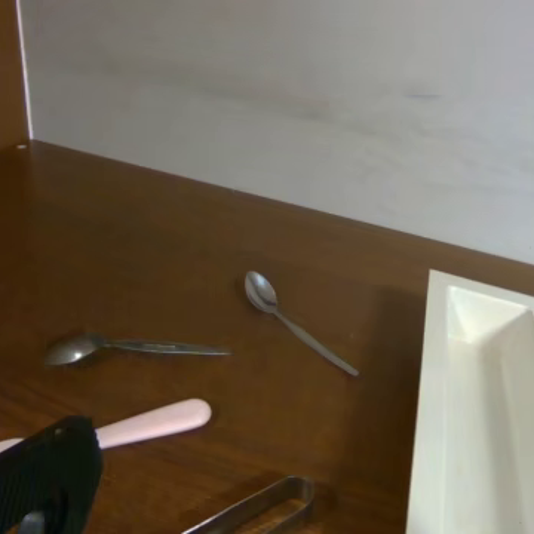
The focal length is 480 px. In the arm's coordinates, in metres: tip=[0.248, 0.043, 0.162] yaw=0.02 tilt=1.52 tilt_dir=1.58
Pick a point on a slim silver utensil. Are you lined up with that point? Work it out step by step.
Slim silver utensil: pixel (83, 343)
Spot straight below the gripper: below the picture
Offset right in the picture ≈ -0.148 m
Offset up in the picture ≈ 0.203 m
Picture right, in the arm's axes = (cos(yaw), sin(yaw)) = (cos(0.02), sin(0.02)) = (1.000, 0.020)
Picture up, in the arm's axes = (-sin(yaw), cos(yaw)) = (-0.020, 1.000)
Move = offset right × picture right + offset up × picture up = -0.148 × (1.000, 0.020) + 0.203 × (-0.020, 1.000) = (-0.152, 0.200) m
New position = tip + move = (0.248, 0.043) + (-0.152, 0.200) = (0.096, 0.243) m
Length of the move = √((-0.152)² + 0.200²) = 0.251 m
Lined up (within 0.02 m)? 0.251 ≥ 0.02, so no
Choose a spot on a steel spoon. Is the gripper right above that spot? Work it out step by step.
Steel spoon: pixel (258, 288)
Spot straight below the gripper: below the picture
Offset right in the picture ≈ -0.038 m
Offset up in the picture ≈ 0.311 m
Picture right, in the arm's axes = (cos(yaw), sin(yaw)) = (cos(0.02), sin(0.02)) = (1.000, 0.020)
Picture up, in the arm's axes = (-sin(yaw), cos(yaw)) = (-0.020, 1.000)
Move = offset right × picture right + offset up × picture up = -0.038 × (1.000, 0.020) + 0.311 × (-0.020, 1.000) = (-0.044, 0.310) m
New position = tip + move = (0.248, 0.043) + (-0.044, 0.310) = (0.204, 0.353) m
Length of the move = √((-0.044)² + 0.310²) = 0.313 m
Lined up (within 0.02 m)? 0.313 ≥ 0.02, so no
